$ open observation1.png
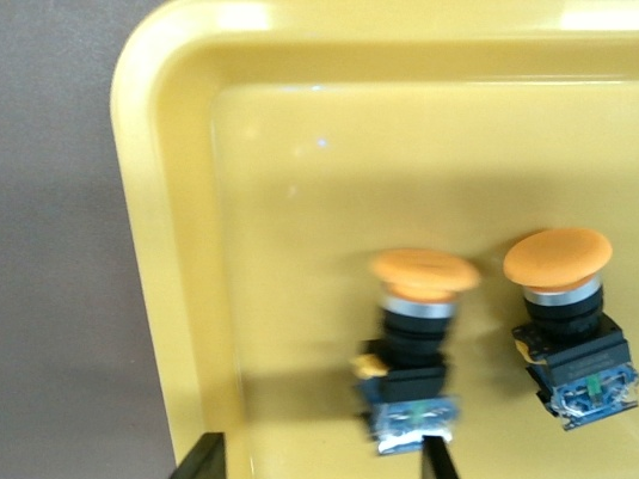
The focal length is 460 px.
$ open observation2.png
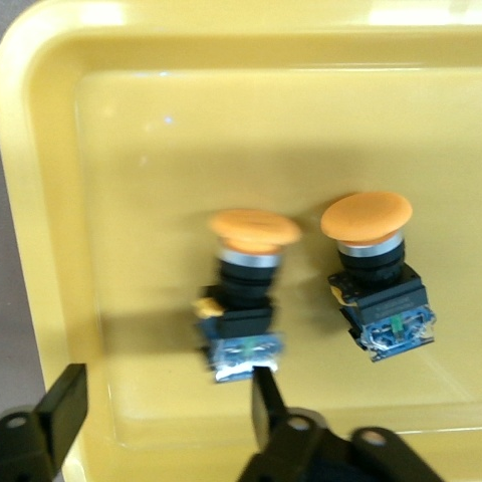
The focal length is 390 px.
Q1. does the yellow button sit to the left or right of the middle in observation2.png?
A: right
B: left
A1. A

